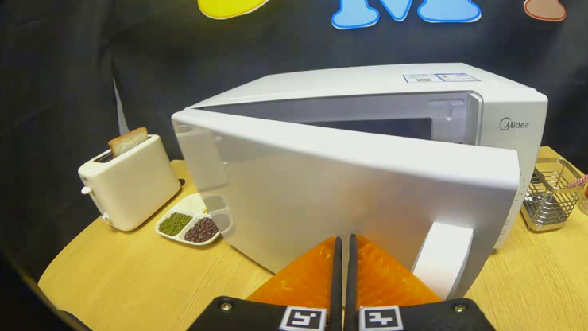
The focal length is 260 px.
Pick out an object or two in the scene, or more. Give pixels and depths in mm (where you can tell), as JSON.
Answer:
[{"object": "microwave", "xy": [361, 165], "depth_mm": 122}, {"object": "handle", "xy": [444, 257], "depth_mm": 96}, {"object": "table", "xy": [575, 293]}]

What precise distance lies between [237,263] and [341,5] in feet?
2.049

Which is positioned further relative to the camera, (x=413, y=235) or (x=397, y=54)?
(x=397, y=54)

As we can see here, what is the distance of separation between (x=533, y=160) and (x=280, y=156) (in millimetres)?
229

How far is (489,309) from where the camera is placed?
18.5 centimetres

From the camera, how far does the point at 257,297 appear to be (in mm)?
91

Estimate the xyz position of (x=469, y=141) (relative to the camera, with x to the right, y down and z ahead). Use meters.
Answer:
(0.149, -0.021, 0.186)

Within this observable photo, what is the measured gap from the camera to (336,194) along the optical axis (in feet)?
0.472

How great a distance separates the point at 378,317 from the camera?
0.068 metres

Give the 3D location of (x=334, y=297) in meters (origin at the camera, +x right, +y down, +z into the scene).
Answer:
(0.012, 0.061, 0.090)

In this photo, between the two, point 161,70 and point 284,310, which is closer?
point 284,310

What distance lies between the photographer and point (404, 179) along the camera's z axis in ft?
0.360

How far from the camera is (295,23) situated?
0.538 metres

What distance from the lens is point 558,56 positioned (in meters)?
0.305

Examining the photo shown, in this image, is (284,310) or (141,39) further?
(141,39)

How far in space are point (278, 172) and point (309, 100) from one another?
9.3cm

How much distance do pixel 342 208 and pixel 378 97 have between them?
0.118m

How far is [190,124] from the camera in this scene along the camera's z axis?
0.777ft
